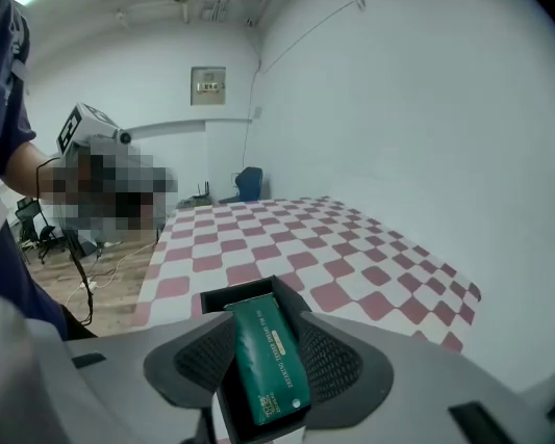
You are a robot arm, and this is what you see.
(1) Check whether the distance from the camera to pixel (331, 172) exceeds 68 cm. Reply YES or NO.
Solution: YES
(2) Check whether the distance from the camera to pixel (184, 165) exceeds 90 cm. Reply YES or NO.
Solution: YES
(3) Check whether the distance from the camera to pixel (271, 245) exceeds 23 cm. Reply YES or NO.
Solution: YES
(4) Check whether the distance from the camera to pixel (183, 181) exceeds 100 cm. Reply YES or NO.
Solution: YES
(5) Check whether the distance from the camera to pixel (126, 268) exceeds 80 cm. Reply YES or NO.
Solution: YES
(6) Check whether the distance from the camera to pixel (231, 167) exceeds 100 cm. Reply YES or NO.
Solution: YES
